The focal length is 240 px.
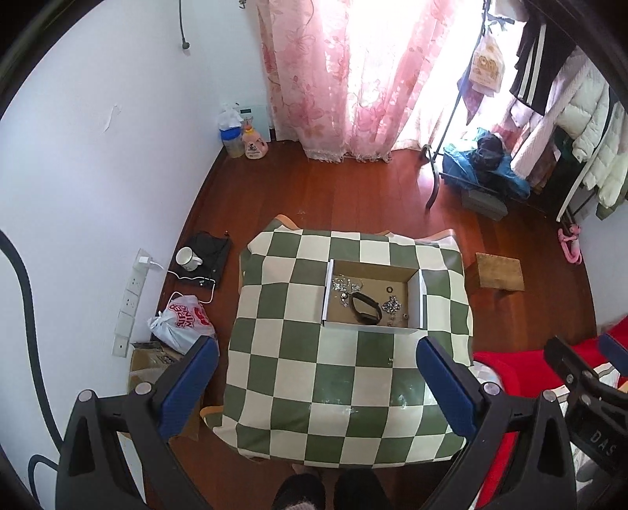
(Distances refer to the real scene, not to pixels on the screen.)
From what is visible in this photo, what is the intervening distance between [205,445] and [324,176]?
1.47 meters

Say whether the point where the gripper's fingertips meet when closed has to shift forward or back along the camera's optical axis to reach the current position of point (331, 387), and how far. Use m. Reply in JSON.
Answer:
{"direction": "forward", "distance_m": 0.290}

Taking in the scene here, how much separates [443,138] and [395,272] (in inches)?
37.75

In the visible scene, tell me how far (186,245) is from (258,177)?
1.867 ft

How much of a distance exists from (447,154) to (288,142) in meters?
1.00

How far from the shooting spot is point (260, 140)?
4.221 feet

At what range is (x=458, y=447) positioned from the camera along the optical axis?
37.3cm

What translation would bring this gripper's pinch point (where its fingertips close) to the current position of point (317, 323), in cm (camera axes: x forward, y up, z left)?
(34.3, -7.9, -0.4)

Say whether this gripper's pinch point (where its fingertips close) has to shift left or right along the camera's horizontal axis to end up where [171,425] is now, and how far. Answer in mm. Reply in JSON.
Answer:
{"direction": "left", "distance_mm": 51}

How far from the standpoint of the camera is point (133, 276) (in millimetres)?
749

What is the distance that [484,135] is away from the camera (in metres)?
1.01

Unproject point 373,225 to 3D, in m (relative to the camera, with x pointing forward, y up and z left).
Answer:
(1.145, 0.203, -0.286)

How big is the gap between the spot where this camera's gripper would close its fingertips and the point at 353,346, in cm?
35.2

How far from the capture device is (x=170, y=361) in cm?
74.1

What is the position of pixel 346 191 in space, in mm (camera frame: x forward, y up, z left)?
(1239, 405, -165)

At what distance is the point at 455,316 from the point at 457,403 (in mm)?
509

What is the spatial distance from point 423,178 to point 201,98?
1371mm

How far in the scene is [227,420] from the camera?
0.43 m

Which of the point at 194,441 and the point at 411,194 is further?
the point at 411,194

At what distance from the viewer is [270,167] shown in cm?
133.9

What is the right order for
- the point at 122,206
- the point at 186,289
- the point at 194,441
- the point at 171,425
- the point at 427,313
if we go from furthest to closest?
the point at 186,289
the point at 194,441
the point at 122,206
the point at 427,313
the point at 171,425

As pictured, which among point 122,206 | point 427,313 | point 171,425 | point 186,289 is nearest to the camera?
point 171,425

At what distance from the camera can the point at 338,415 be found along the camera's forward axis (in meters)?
0.40

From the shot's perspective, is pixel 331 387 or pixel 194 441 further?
pixel 194 441

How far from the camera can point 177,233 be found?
1045 millimetres

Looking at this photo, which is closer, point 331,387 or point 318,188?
point 331,387

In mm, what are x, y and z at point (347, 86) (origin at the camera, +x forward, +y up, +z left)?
(959, 910, -160)
